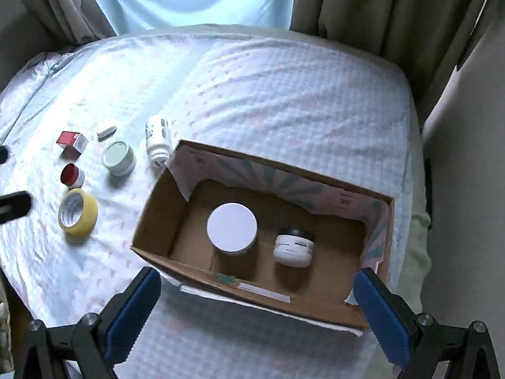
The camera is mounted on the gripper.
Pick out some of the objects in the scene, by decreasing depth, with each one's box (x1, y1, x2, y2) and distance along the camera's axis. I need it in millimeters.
small white object: [97, 124, 117, 141]; 449 mm
small red box: [56, 131, 88, 153]; 420 mm
yellow tape roll: [58, 188, 98, 237]; 390 mm
white plastic bottle: [145, 115, 171, 166]; 386 mm
small white object: [102, 141, 136, 176]; 385 mm
small red-lidded jar: [60, 163, 85, 190]; 384 mm
cardboard box: [132, 141, 394, 327]; 333 mm
small white object: [206, 203, 257, 256]; 301 mm
white jar black lid: [278, 228, 315, 243]; 300 mm
small white object: [273, 228, 315, 268]; 291 mm
small white object: [237, 282, 291, 303]; 264 mm

